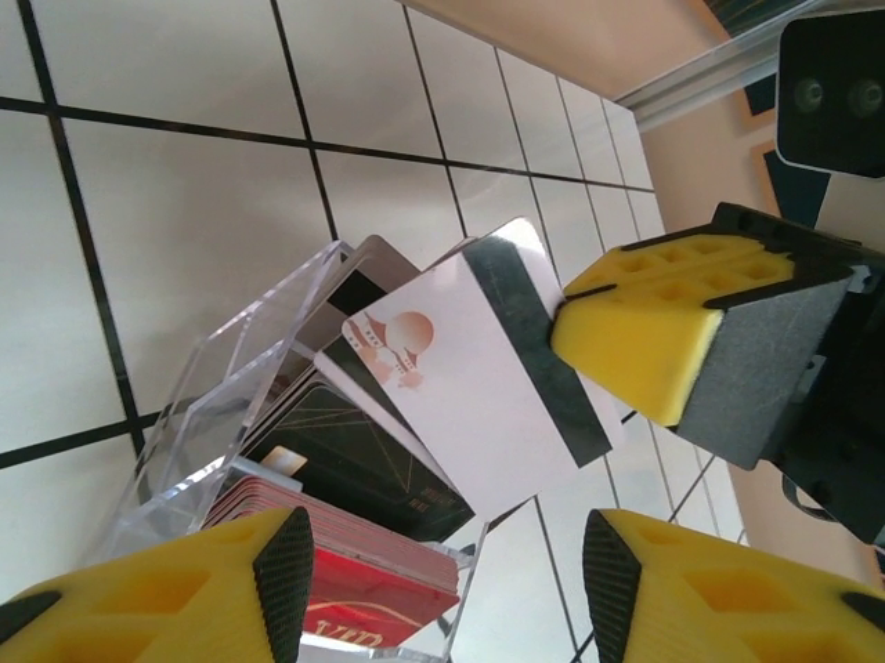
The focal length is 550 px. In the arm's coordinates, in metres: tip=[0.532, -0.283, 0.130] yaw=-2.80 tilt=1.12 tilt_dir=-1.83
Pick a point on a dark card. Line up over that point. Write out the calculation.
Dark card: at (360, 464)
Spot straight below the gripper: (156, 538)
Error right in the image ~ 0.034 m
Error up in the image ~ 0.021 m
Image right, in the arm's axes = (cos(yaw), sin(yaw)) = (cos(-2.80), sin(-2.80)) = (-0.942, -0.335)
Image up, in the arm's axes = (-sin(yaw), cos(yaw)) = (0.335, -0.942)
Move = error right * image right + error up * image up = 0.034 * (-0.942, -0.335) + 0.021 * (0.335, -0.942) = (-0.025, -0.031) m
Goal = tip + move = (0.532, -0.283) + (-0.025, -0.031) = (0.507, -0.314) m
Distance to move = sqrt((-0.025)**2 + (-0.031)**2) = 0.040 m
Already lined up (within 0.02 m)? 0.040 >= 0.02, so no
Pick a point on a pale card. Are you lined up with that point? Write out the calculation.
Pale card: at (469, 387)
Spot straight below the gripper: (156, 538)
Error right in the image ~ 0.038 m
Error up in the image ~ 0.038 m
Image right, in the arm's axes = (cos(yaw), sin(yaw)) = (cos(-2.80), sin(-2.80)) = (-0.942, -0.335)
Image up, in the arm's axes = (-sin(yaw), cos(yaw)) = (0.335, -0.942)
Move = error right * image right + error up * image up = 0.038 * (-0.942, -0.335) + 0.038 * (0.335, -0.942) = (-0.023, -0.049) m
Goal = tip + move = (0.532, -0.283) + (-0.023, -0.049) = (0.509, -0.332) m
Distance to move = sqrt((-0.023)**2 + (-0.049)**2) = 0.054 m
Lined up (within 0.02 m)? 0.054 >= 0.02, so no
